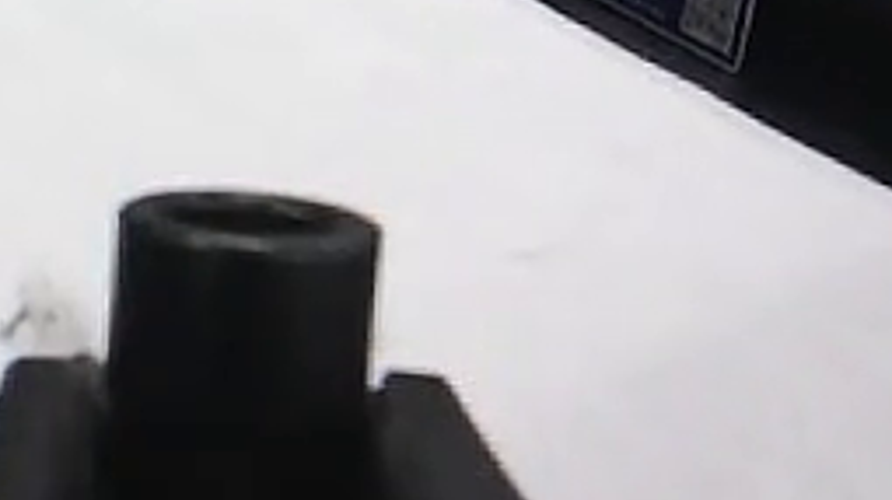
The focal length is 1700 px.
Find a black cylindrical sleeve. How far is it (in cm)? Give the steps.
Position in the image: (243, 298)
Edges: (97, 468), (365, 487)
Apparent size = sqrt((365 - 97)^2 + (487 - 468)^2) = 269 px
Actual size ≈ 1.6 cm
Distance from the camera = focal length * actual size / apparent size = 1700 * 1.6 / 269 = 10.1 cm
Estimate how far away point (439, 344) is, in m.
0.452
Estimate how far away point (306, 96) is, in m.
0.598
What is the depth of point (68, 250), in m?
0.487
